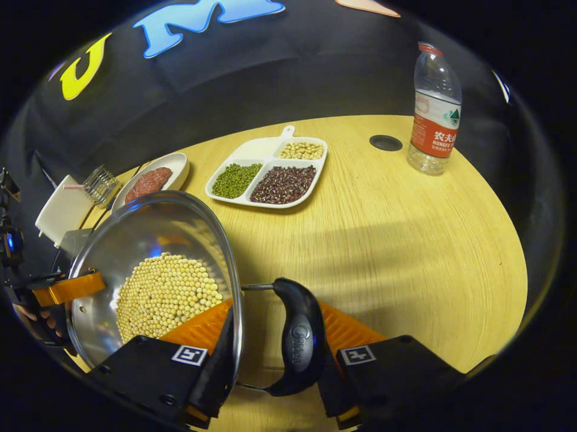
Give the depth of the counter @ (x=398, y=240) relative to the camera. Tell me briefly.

From the viewpoint of this photo, the counter @ (x=398, y=240) is 16.6 cm away.

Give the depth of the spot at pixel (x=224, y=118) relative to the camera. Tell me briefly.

From the viewpoint of this photo, the spot at pixel (x=224, y=118) is 39.7 cm away.

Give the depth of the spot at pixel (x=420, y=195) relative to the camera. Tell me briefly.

From the viewpoint of this photo, the spot at pixel (x=420, y=195) is 19.4 cm away.

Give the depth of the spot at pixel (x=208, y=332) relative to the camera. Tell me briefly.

From the viewpoint of this photo, the spot at pixel (x=208, y=332) is 8.0 cm away.

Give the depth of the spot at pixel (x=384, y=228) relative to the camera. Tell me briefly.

From the viewpoint of this photo, the spot at pixel (x=384, y=228) is 17.8 cm away.

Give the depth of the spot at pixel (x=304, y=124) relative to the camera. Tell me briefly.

From the viewpoint of this photo, the spot at pixel (x=304, y=124) is 37.9 cm away.

